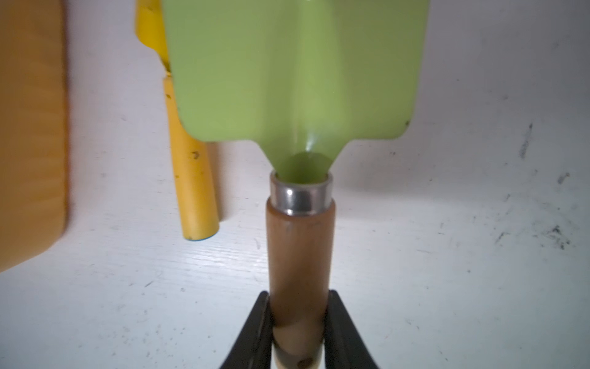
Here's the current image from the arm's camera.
Operator: Next: the green shovel near (293, 64) or the surface at (358, 281), which is closer to the camera? Reply in plain English.
Robot: I'd say the green shovel near (293, 64).
Operator: Does the surface at (330, 331) lie farther from the camera than the surface at (127, 320)? Return a boolean.
Robot: False
Operator: What's the camera depth reading for the surface at (63, 257) in cm? Reply in plain English.
Robot: Roughly 18.4 cm from the viewpoint.
Operator: Estimate the camera's range to the surface at (214, 320). Use cm. Reply in plain English.
Robot: That's 18.0 cm.
Operator: Where along the depth axis is the surface at (75, 193), counting from the camera in cm? Reply in plain English.
Robot: Roughly 17.2 cm from the viewpoint.
Operator: Find the real distance, not the image one, between the surface at (214, 320) and the green shovel near (293, 64). Use cm. Reply in plain English.
Robot: I'd say 20.1 cm.
Operator: How much distance separates the camera from the surface at (520, 250) in cm? Reply in plain English.
Robot: I'd say 14.6 cm.
Operator: What distance separates the surface at (127, 320) from the surface at (330, 331) in cm? Reply in plain English.
Robot: Somewhere around 21.3 cm.
